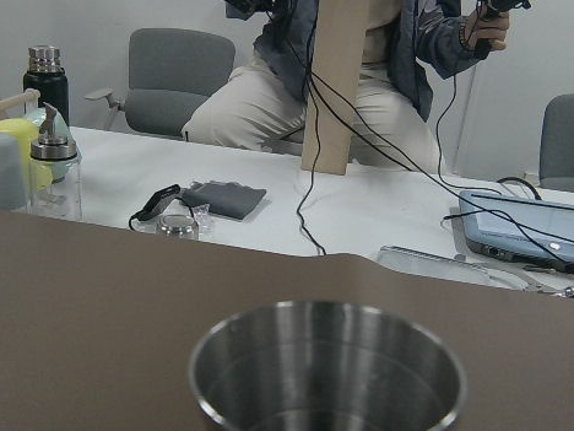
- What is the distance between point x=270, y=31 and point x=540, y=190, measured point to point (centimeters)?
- 77.5 centimeters
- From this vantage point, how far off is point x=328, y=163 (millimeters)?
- 1168 millimeters
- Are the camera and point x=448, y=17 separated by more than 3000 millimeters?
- No
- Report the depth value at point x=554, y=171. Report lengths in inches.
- 68.6 inches
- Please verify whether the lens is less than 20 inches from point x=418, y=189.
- No
